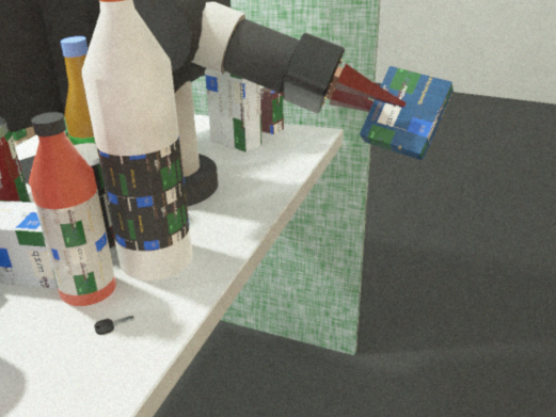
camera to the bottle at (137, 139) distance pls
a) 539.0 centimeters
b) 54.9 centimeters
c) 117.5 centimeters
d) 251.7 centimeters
b
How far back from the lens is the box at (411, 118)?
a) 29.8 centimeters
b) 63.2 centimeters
b
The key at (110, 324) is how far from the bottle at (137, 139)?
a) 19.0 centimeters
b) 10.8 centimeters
a
